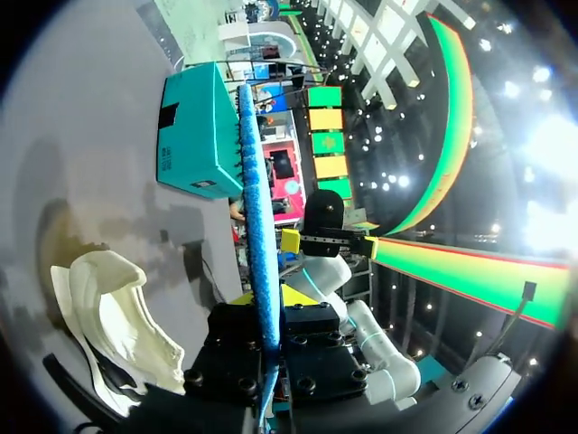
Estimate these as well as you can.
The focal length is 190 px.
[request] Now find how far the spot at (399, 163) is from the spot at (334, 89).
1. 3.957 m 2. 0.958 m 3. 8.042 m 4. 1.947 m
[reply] 1. 3.957 m
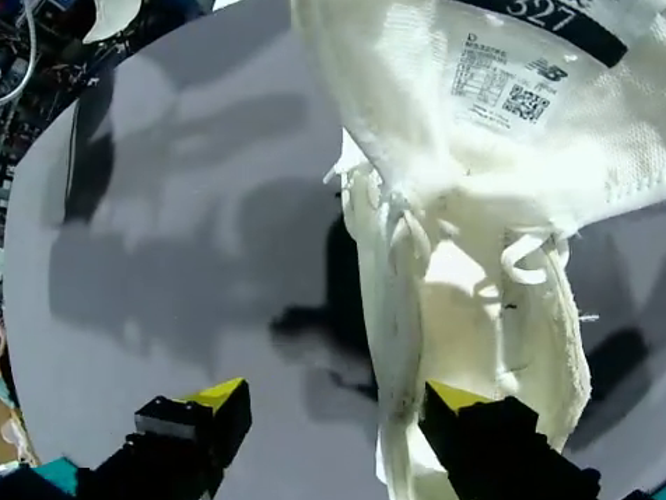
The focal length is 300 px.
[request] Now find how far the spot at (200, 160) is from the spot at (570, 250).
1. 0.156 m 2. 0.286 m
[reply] 2. 0.286 m
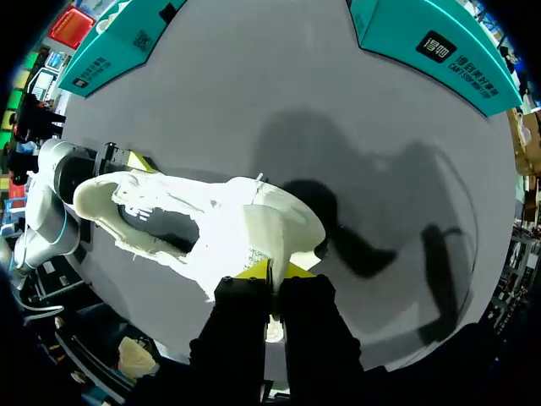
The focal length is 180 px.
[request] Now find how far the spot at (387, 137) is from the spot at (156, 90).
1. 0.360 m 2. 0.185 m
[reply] 1. 0.360 m
